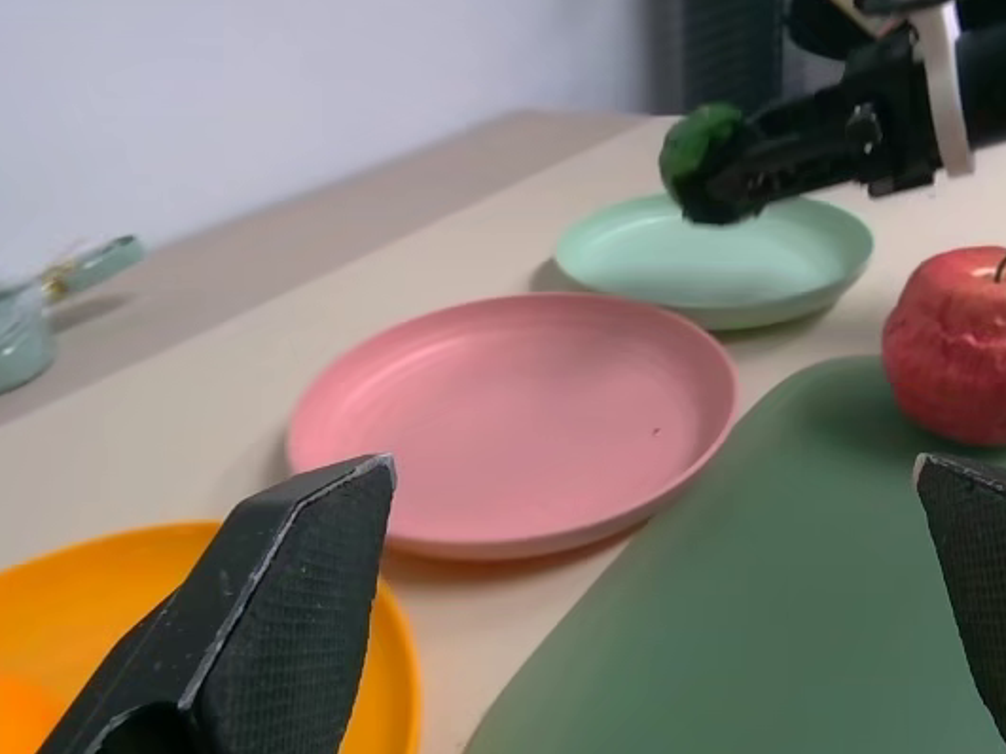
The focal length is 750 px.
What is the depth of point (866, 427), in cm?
31.0
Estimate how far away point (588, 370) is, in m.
0.365
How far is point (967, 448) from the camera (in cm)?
29.2
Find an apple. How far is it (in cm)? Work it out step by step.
Position in the image: (989, 336)
Opposite edges: (992, 247), (992, 444)
Size in the image = 444 − 247 = 197 px
Real size ≈ 7.5 cm
Distance = focal length × real size / size in the image = 750 × 7.5 / 197 = 28.6 cm
